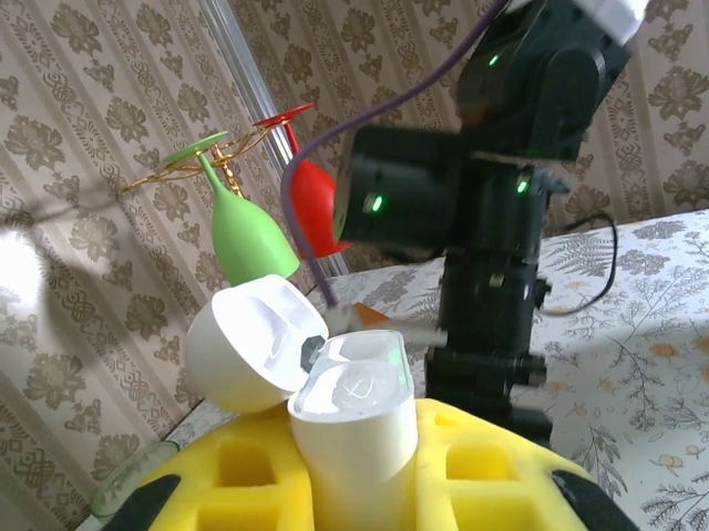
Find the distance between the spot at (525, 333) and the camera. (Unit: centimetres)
24.6 centimetres
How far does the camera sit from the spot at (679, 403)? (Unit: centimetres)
34.7 centimetres
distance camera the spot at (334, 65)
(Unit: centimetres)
79.4 centimetres
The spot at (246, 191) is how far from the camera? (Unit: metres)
0.845 metres
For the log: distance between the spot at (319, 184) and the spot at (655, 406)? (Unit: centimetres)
39.2 centimetres
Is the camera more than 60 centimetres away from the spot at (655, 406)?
nope
